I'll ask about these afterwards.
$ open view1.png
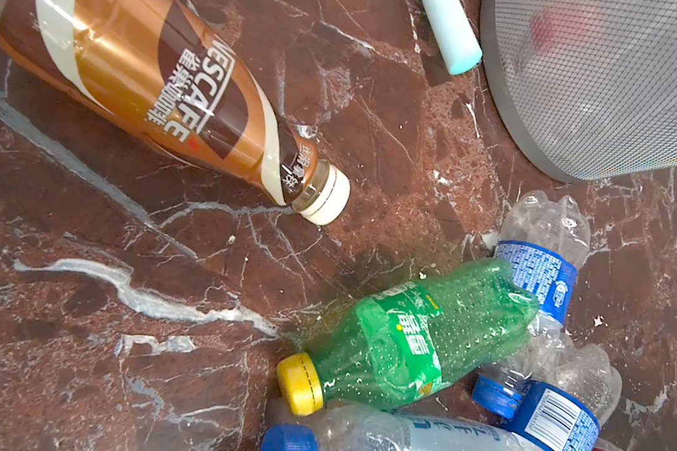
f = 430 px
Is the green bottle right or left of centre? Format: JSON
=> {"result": "right"}
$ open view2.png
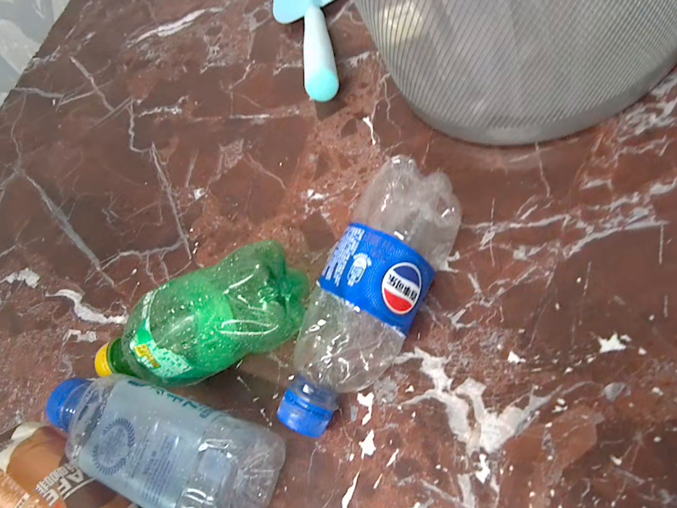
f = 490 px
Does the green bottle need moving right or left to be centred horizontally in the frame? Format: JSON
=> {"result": "right"}
